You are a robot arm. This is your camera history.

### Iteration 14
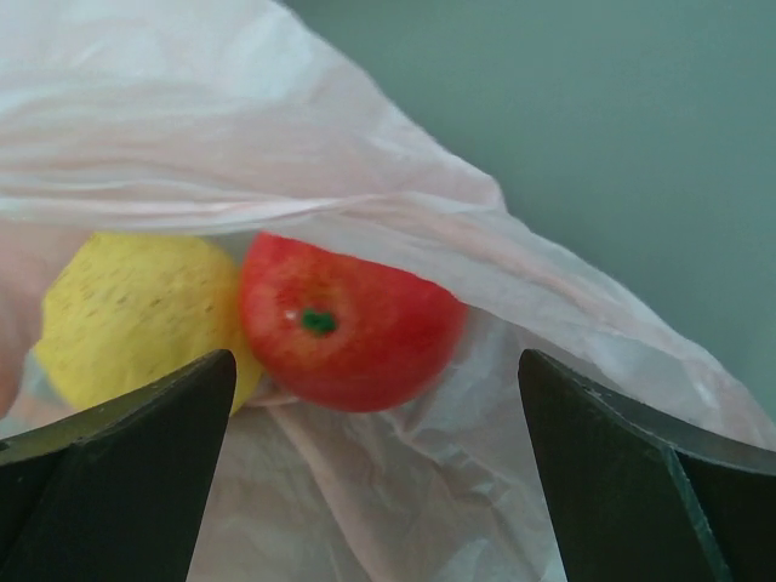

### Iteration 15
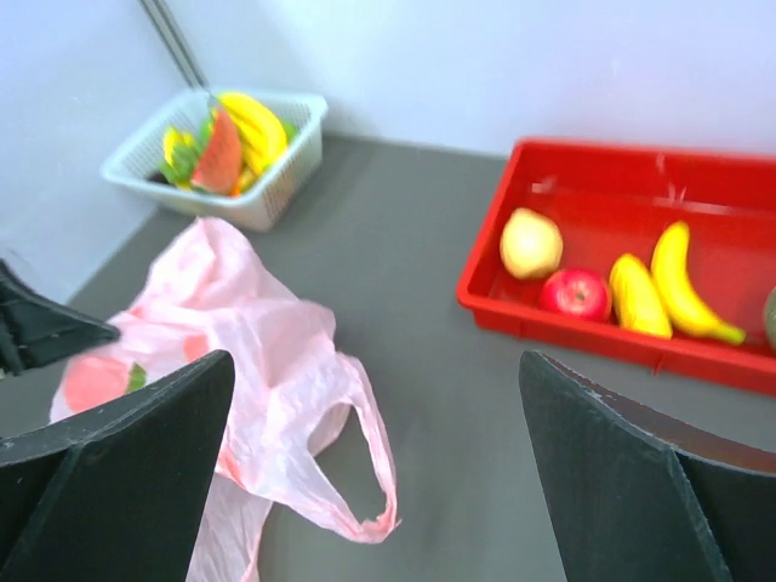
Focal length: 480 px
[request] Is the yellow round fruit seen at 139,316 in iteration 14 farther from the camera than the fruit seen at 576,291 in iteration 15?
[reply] No.
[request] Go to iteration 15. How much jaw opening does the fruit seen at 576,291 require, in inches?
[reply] 2.7
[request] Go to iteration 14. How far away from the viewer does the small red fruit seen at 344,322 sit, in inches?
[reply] 5.7
